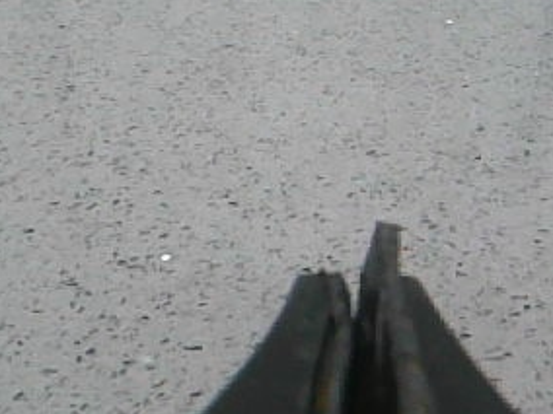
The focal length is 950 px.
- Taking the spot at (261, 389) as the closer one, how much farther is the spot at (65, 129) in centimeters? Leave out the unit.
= 22.0
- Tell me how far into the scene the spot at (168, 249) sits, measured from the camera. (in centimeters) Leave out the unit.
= 25.4
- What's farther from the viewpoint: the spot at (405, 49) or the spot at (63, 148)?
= spot at (405, 49)
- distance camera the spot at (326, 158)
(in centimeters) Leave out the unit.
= 29.5
